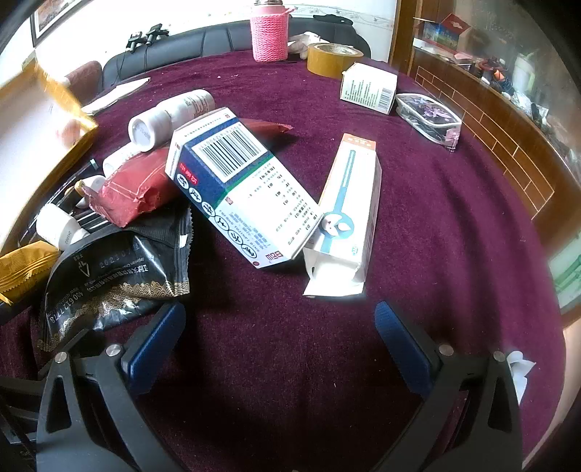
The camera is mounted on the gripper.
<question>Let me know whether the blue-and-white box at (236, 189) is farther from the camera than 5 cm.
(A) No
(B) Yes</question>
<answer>B</answer>
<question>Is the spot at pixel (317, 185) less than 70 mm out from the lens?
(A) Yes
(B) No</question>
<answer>B</answer>
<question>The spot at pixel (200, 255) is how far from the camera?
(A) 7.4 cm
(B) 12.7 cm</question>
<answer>B</answer>
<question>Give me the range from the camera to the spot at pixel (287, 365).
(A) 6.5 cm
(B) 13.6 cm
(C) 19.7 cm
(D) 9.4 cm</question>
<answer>D</answer>
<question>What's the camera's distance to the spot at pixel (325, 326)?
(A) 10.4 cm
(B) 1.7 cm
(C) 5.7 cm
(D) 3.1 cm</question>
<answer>A</answer>
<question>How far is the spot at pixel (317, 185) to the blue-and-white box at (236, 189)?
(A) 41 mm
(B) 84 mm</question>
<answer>B</answer>
